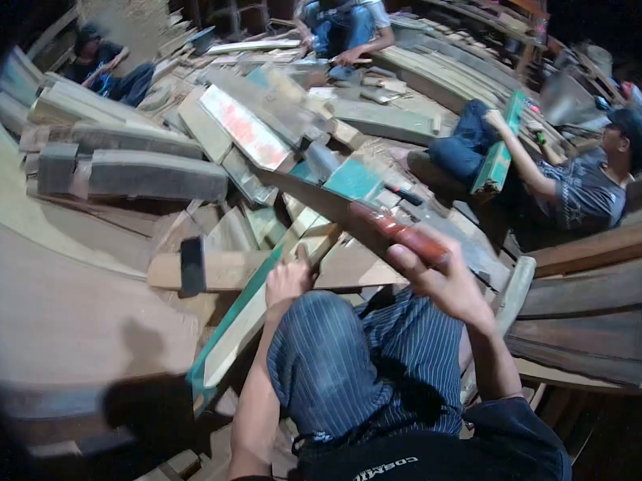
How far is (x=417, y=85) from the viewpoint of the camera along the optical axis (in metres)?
1.117

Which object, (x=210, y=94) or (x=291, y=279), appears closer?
(x=291, y=279)

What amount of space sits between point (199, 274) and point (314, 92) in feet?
3.101

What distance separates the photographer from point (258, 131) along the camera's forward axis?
2.275 feet

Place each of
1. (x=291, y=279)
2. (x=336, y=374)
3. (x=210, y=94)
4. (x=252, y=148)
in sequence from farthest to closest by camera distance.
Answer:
1. (x=210, y=94)
2. (x=252, y=148)
3. (x=291, y=279)
4. (x=336, y=374)

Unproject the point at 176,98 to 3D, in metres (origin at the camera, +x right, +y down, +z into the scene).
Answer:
(-0.908, -0.852, 1.130)

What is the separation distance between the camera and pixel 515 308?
51.2cm

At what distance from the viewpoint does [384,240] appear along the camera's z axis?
0.288 metres

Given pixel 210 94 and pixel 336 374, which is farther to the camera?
pixel 210 94

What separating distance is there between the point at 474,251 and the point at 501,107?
35.71 inches

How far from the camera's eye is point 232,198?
2.770ft

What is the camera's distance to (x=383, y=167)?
89.2cm

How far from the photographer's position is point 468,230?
0.784m

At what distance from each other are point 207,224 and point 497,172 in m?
0.983

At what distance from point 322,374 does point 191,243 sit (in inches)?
22.77

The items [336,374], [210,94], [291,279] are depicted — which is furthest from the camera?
[210,94]

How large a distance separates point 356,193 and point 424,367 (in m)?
0.417

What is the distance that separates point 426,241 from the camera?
0.798 ft

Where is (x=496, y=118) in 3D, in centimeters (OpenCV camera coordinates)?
(63.3, -45.4, 65.5)

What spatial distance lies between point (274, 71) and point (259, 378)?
48.82 inches

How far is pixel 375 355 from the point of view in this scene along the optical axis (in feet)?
1.804

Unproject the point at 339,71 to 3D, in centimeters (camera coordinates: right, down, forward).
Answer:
(8.1, -90.6, 109.5)
